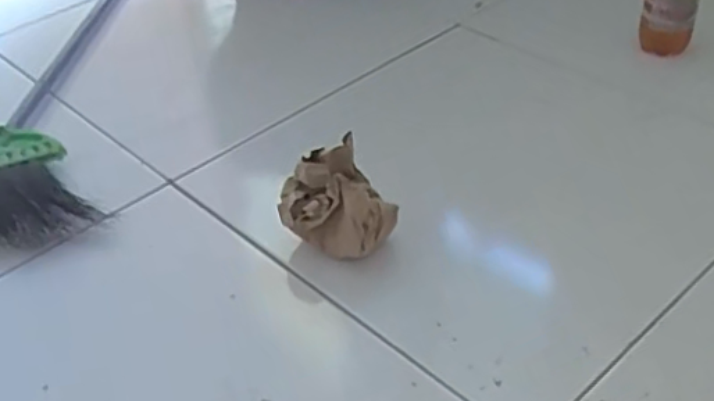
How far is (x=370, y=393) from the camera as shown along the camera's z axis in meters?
0.687

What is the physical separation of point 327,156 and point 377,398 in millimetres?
258

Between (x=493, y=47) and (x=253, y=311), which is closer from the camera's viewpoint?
(x=253, y=311)

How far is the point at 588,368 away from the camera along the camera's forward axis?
27.46 inches

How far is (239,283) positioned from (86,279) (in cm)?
15.6

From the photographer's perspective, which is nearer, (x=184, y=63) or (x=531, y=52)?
(x=531, y=52)

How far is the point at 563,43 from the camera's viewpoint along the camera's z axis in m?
1.236

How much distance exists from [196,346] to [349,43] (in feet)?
2.753

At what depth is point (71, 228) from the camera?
854 millimetres

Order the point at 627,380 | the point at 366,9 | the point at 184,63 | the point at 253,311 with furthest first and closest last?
the point at 184,63 → the point at 366,9 → the point at 253,311 → the point at 627,380

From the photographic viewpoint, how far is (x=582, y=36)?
1.236 meters

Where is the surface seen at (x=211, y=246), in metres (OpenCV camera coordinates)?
(-0.147, 0.046, 0.821)

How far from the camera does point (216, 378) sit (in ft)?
2.297

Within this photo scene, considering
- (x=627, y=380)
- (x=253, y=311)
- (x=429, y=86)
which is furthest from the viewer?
(x=429, y=86)

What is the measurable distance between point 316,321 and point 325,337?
0.027 meters

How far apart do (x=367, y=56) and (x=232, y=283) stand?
29.37 inches

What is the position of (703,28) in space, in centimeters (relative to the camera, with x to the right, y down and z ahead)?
(51.1, -25.5, 122.2)

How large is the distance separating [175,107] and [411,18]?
508mm

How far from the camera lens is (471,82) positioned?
1.231 meters

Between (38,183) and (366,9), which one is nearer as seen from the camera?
(38,183)

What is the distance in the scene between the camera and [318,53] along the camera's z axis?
1500 millimetres

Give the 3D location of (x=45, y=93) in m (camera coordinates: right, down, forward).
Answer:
(-0.417, -0.143, 1.083)

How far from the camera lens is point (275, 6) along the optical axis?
4.430ft
